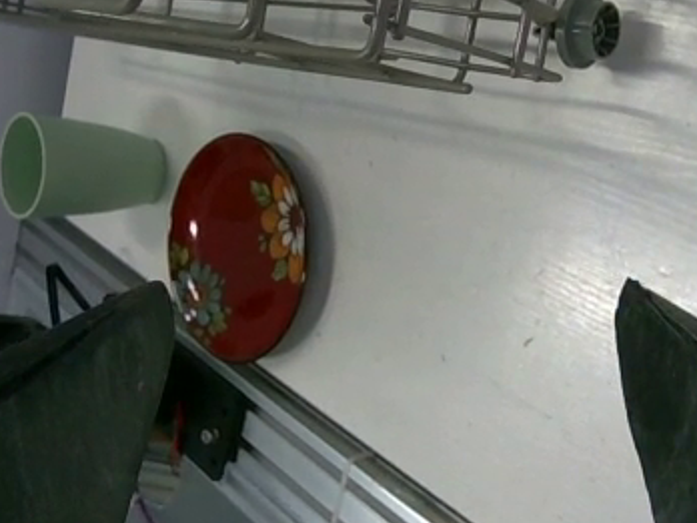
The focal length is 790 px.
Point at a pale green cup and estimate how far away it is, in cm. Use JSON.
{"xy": [63, 167], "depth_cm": 55.8}
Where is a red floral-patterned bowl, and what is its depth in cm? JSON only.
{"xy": [235, 239], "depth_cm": 56.1}
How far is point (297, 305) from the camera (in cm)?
50.3
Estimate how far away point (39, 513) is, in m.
0.098
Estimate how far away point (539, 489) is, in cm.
40.4
